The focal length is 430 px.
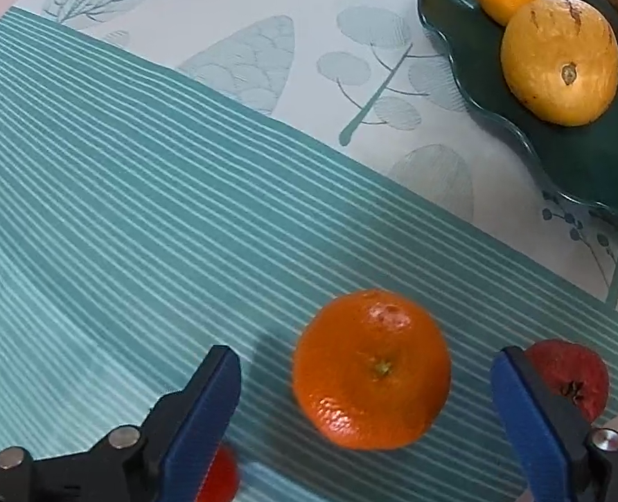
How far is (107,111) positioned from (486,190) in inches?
6.68

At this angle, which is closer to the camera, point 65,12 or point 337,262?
point 337,262

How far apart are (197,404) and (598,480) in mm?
83

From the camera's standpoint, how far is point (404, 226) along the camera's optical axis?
0.15 m

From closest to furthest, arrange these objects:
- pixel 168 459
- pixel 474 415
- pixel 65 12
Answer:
pixel 168 459
pixel 474 415
pixel 65 12

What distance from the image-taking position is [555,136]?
0.493 ft

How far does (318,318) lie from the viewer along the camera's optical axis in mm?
116

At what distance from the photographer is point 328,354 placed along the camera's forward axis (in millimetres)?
107

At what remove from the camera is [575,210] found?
15.2cm

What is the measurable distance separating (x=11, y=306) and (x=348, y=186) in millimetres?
151

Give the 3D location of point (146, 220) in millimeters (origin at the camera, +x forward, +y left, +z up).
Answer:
(157, 63, 11)

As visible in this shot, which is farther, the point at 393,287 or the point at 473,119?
the point at 473,119

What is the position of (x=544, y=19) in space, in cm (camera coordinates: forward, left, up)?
(12.2, -8.4, 8.6)

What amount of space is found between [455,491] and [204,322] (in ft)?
0.34

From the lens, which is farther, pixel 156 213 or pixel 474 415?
pixel 156 213

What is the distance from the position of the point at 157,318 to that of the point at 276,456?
63 mm

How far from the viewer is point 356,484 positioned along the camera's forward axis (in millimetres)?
125

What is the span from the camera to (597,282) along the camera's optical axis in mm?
142

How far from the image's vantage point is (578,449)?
64 millimetres

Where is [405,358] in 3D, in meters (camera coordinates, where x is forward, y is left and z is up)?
(0.105, -0.024, -0.028)

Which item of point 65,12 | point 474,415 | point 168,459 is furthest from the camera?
point 65,12

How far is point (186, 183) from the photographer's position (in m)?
0.16

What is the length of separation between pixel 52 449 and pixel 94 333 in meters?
0.05
